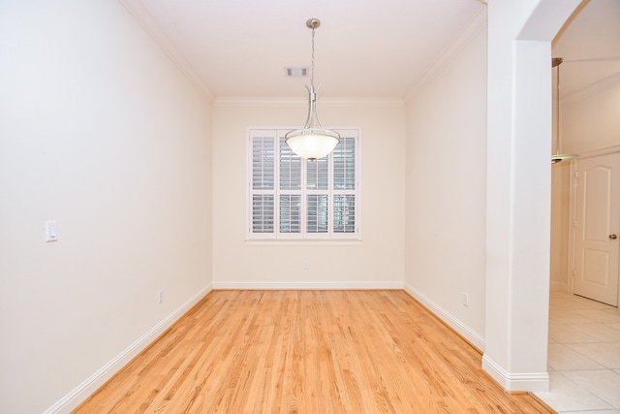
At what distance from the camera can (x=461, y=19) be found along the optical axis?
8.39 ft

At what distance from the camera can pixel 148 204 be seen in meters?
2.57

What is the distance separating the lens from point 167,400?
181 cm

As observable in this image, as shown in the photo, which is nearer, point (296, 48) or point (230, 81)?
point (296, 48)

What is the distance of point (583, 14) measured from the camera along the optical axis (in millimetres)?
2328

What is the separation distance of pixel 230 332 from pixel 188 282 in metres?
1.01

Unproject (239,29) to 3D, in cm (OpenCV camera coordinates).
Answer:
(-68, -171, 266)

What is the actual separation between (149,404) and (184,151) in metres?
2.56

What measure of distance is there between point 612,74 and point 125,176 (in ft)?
19.2

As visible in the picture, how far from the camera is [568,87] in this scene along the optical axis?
4008 mm

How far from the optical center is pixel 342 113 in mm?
4422

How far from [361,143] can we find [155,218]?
3126mm

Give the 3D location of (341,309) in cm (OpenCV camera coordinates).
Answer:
(40, 131, 352)

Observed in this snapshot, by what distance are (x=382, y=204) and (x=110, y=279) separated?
3.60 metres

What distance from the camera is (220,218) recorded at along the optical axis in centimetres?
439

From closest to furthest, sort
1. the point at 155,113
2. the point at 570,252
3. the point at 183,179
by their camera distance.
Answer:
the point at 155,113
the point at 183,179
the point at 570,252

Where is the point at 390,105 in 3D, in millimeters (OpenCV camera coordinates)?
(1290, -1622, 4402)

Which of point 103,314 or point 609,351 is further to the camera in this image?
point 609,351

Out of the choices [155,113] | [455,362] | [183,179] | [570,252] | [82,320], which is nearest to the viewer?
[82,320]

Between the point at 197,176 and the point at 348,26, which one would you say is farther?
the point at 197,176

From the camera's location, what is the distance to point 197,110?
3.76 m

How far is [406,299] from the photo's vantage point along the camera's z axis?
3957mm

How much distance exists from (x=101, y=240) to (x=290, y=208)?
276cm
